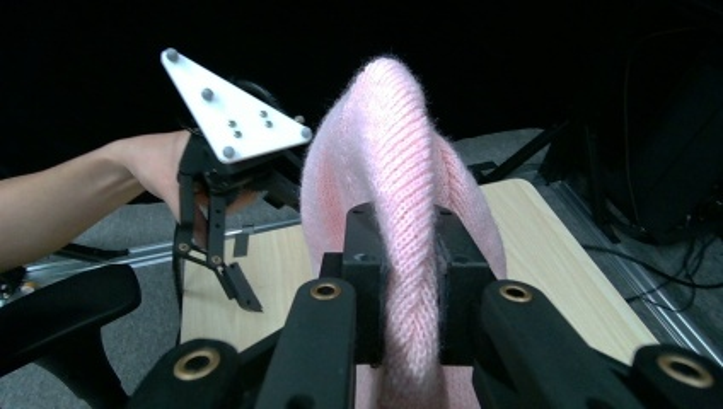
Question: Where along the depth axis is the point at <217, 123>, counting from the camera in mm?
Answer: about 209 mm

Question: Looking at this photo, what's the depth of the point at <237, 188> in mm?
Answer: about 271 mm

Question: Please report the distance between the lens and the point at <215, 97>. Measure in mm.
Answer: about 211 mm

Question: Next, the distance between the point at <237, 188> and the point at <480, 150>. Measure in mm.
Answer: about 1492 mm

